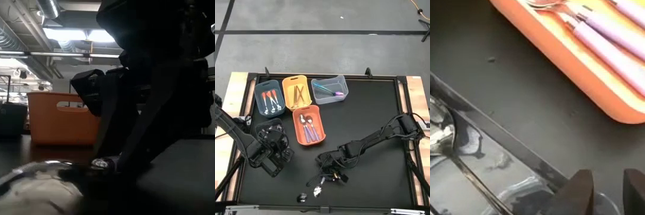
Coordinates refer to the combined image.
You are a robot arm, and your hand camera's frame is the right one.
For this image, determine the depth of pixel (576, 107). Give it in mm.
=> Somewhere near 274 millimetres.
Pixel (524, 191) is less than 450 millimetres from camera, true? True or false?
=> true
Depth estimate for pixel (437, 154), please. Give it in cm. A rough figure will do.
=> About 26 centimetres.
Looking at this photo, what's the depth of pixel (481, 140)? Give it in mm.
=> 262 millimetres from the camera.
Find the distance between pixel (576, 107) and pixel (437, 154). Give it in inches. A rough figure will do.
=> My estimate is 4 inches.
